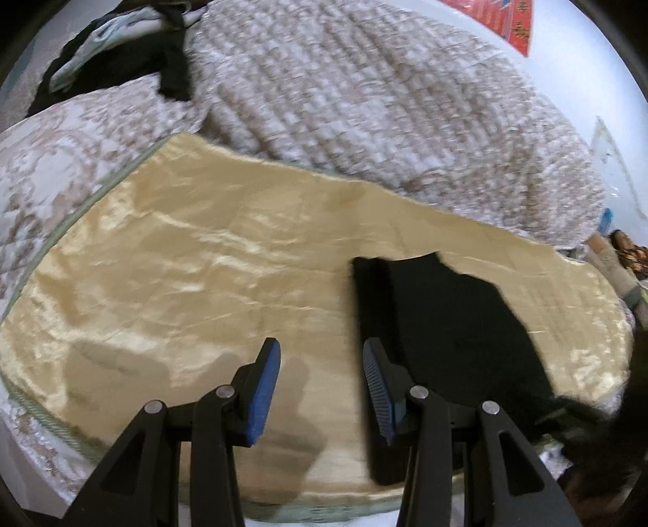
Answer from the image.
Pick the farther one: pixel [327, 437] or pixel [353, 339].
pixel [353, 339]
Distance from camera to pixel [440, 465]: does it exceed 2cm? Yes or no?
yes
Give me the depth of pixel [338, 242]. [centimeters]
29.8
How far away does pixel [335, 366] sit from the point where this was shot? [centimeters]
17.0
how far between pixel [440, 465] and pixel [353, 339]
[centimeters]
15.0
